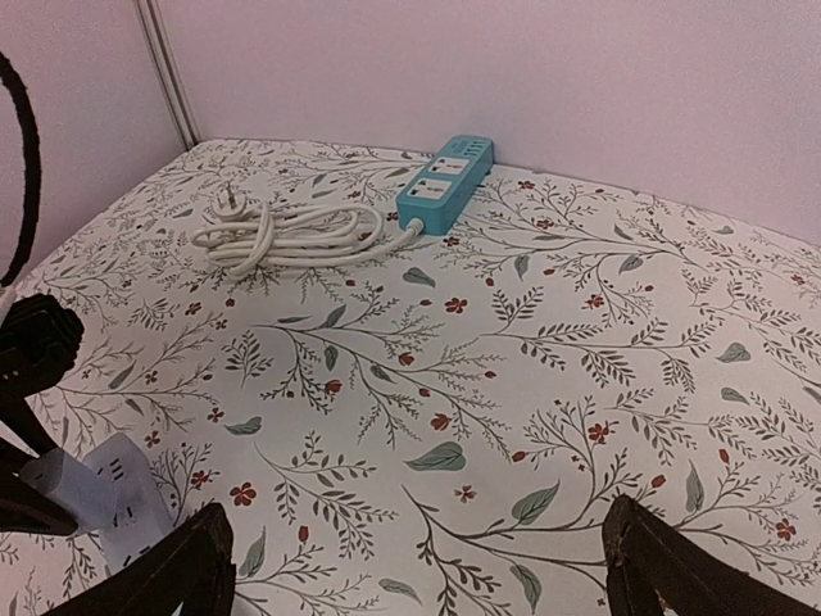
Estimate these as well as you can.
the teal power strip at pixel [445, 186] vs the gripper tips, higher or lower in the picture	Higher.
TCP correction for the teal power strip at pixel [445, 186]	Right: 32 mm; up: 21 mm.
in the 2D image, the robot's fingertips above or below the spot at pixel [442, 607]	Above.
